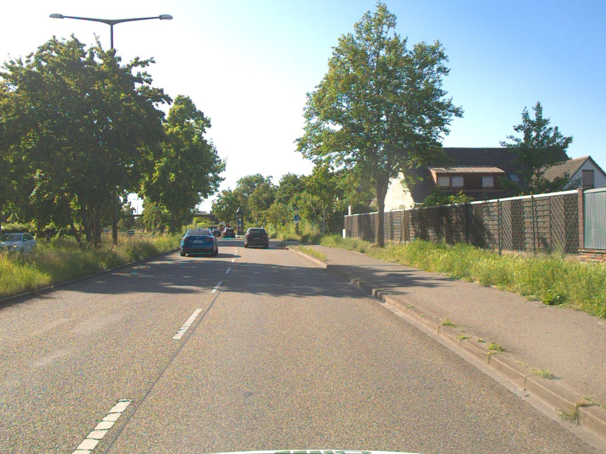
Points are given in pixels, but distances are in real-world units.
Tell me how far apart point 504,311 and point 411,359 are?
10.9ft

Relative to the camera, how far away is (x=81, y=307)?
11662mm

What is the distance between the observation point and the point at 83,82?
26120 millimetres

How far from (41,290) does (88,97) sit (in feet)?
39.7

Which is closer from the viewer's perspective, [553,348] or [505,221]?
[553,348]

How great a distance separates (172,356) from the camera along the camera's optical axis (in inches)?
284

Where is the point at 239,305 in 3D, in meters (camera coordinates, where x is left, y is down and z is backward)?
(1.25, 1.49, -12.10)

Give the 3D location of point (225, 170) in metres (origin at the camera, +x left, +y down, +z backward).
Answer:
(9.27, -6.46, -72.76)

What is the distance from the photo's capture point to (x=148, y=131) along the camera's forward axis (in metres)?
25.0

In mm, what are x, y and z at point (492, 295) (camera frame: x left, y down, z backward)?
(-3724, 1277, -12092)

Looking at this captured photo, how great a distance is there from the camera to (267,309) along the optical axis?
11436mm

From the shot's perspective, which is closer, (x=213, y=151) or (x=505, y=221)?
(x=505, y=221)

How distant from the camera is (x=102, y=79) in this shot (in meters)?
22.9

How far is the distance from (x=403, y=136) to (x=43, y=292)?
63.9ft

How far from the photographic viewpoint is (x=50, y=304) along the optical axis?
12072 mm

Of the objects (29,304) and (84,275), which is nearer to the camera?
(29,304)

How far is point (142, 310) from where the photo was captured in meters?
11.2

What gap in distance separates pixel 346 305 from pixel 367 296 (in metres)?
1.74

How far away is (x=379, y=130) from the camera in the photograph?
2871 cm

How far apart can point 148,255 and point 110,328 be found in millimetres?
19224

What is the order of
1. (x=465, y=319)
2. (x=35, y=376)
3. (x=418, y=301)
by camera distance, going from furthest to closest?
(x=418, y=301)
(x=465, y=319)
(x=35, y=376)

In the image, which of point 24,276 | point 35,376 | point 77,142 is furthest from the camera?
point 77,142

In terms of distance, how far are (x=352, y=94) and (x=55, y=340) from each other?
26989 millimetres
